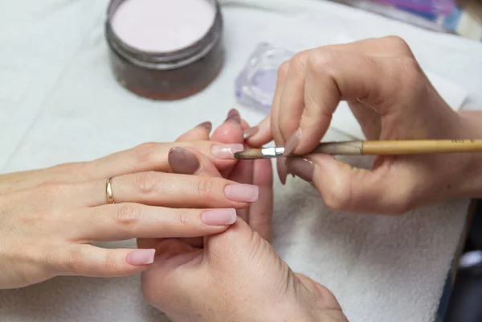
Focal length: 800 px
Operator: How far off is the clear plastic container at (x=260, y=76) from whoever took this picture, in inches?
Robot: It's roughly 16.0 in from the lens.
